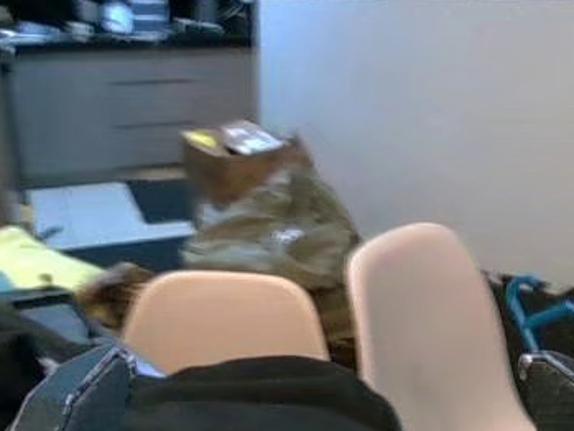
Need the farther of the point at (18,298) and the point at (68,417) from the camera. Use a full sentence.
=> For the point at (18,298) versus the point at (68,417), the deeper object is the point at (18,298).
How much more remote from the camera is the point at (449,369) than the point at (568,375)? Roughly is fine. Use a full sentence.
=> The distance from the camera to the point at (449,369) exceeds that to the point at (568,375) by 78 cm.
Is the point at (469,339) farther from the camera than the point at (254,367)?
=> Yes.
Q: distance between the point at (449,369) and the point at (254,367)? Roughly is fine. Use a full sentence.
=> The 3D distance between the point at (449,369) and the point at (254,367) comes to 59 cm.
